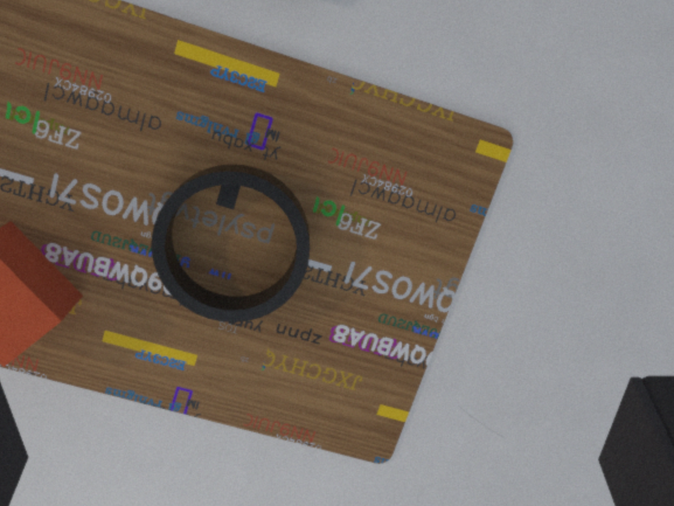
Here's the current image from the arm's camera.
Could you estimate how far the block at 14,293 is from the camera?
1: 19 cm
2: 40 cm
2
Quick one: the spot at 542,437 or the spot at 215,138, which is farther out from the camera?
1: the spot at 215,138
2: the spot at 542,437
2
What's the depth of the spot at 279,96 in this frame?
1: 25 cm
2: 41 cm
2
How far from the camera would you say the spot at 646,349 is?
1: 94 cm
2: 47 cm
2
Depth to the spot at 556,9, please.
1: 15 cm
2: 24 cm
3: 41 cm
3
How far is the spot at 50,212 from me, looking through this camera?
1: 20 cm
2: 43 cm
2
Estimate the distance from the camera to the spot at 2,327.
1: 183 cm
2: 86 cm
3: 19 cm
4: 40 cm
4
